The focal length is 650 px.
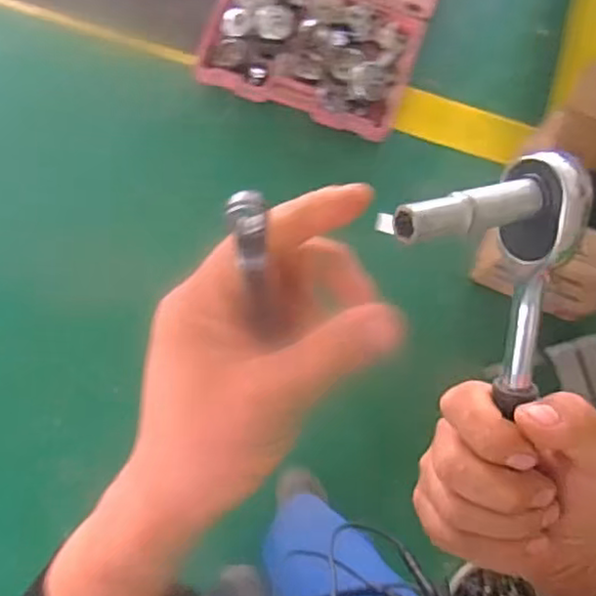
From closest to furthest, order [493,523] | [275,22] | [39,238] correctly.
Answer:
1. [493,523]
2. [39,238]
3. [275,22]

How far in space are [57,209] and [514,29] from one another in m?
1.223

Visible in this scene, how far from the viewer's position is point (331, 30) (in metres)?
1.629

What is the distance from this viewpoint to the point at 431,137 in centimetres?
158.9

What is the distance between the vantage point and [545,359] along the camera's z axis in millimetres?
1279

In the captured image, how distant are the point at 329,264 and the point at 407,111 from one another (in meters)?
1.402

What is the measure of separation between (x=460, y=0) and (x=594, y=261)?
2.696 feet

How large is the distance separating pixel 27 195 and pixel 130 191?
0.232 meters

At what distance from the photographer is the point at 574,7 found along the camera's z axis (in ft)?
5.900

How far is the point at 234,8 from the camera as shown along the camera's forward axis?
63.54 inches

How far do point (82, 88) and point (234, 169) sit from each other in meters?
0.387

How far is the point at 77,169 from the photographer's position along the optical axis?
146.9 cm

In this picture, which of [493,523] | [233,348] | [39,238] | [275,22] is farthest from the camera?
[275,22]

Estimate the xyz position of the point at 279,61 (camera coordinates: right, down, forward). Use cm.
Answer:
(-4.8, -56.6, 160.4)

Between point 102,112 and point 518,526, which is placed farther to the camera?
point 102,112

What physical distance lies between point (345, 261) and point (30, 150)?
54.14 inches

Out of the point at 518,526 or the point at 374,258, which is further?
the point at 374,258

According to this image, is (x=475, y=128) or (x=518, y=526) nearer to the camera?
(x=518, y=526)

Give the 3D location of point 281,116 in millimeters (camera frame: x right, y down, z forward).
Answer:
(-43, -428, 1577)

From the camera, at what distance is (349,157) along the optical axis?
62.66 inches

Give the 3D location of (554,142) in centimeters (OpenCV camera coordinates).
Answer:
(55.2, -33.6, 149.6)

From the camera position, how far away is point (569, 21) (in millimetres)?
1798

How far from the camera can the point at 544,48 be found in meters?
1.828
